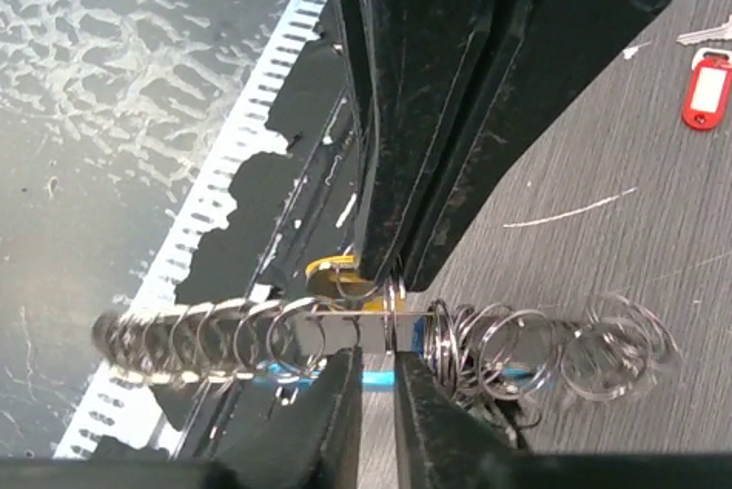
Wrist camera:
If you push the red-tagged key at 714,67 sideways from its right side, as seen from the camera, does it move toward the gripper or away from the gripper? Toward the gripper
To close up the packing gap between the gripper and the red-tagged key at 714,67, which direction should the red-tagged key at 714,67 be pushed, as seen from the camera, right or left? Left
